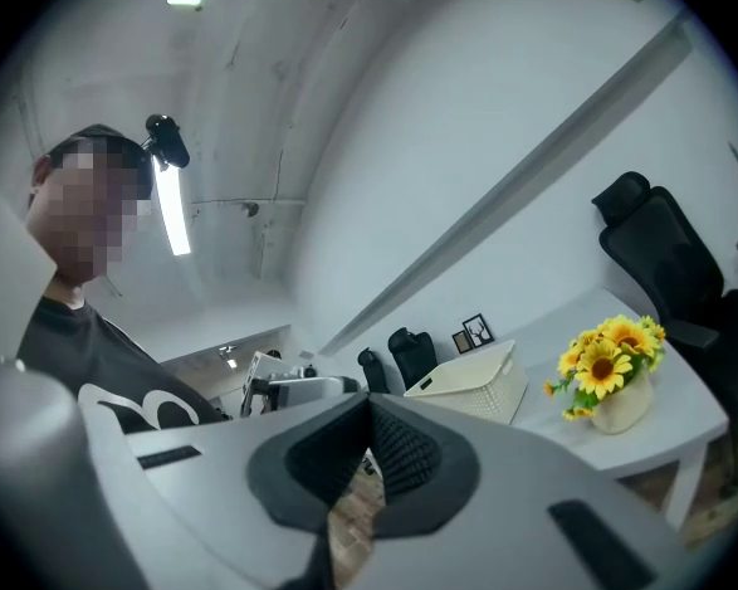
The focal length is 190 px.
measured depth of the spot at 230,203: 1.60 m.
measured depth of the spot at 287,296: 3.09 m.
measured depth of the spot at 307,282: 2.49 m.
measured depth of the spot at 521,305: 0.91 m.
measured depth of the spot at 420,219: 1.13 m.
